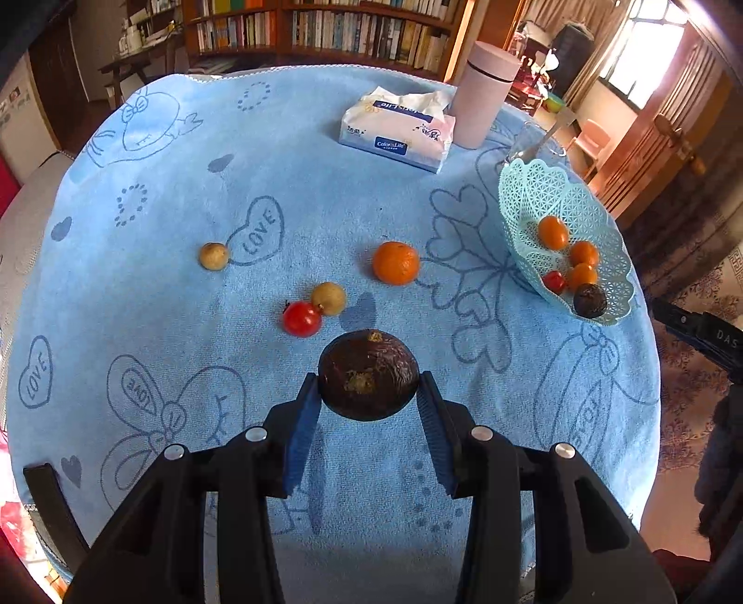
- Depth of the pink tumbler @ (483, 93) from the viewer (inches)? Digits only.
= 10.3
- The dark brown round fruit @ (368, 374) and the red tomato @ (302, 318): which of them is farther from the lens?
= red tomato
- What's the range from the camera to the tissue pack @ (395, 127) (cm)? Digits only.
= 27.5
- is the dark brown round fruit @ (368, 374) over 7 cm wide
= No
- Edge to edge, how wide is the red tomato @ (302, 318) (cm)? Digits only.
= 3.0
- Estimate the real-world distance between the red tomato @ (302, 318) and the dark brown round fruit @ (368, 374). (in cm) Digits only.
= 10.8
